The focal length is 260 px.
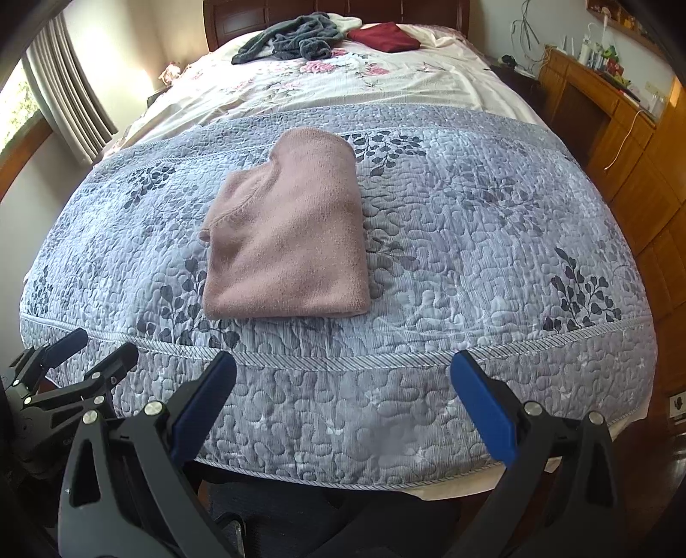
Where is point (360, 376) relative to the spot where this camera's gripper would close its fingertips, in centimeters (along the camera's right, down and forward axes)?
(1.8, 7.2, 16.0)

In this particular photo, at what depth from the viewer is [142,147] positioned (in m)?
0.613

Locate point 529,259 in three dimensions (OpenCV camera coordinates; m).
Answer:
(0.276, -0.032, 0.319)

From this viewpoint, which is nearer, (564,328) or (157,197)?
(564,328)

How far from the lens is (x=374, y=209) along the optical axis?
1.294 ft

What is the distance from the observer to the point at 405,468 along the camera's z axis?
23.2 centimetres

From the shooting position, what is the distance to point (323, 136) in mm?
358

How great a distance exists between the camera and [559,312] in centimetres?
28.2

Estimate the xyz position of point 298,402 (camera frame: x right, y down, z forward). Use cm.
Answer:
(-5.4, 14.2, 28.5)

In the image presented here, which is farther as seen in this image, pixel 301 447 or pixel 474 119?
pixel 474 119

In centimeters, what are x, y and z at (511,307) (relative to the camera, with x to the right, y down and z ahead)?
(22.0, 3.4, 29.4)

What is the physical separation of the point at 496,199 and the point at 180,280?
1.785 ft

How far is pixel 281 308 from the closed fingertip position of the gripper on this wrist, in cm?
18.4

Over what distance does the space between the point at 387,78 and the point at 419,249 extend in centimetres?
74.8

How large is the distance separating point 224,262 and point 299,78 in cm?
85.0

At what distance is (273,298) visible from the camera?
298 mm

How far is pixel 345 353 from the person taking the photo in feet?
1.002

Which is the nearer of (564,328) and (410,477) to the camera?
(410,477)

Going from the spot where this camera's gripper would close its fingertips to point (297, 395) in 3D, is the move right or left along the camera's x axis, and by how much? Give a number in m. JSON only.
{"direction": "left", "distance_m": 0.056}

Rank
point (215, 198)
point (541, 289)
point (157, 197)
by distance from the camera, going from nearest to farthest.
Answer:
point (541, 289) < point (215, 198) < point (157, 197)

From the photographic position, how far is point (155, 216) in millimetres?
447

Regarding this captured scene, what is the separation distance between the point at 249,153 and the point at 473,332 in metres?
0.598

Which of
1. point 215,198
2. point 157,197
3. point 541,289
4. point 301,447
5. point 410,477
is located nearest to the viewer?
point 410,477

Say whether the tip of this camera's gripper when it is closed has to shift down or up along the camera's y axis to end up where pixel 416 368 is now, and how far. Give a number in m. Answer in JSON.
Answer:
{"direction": "down", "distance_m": 0.062}

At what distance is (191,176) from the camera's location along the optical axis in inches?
20.33

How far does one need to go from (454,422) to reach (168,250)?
1.648ft

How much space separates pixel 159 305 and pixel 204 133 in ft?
1.777
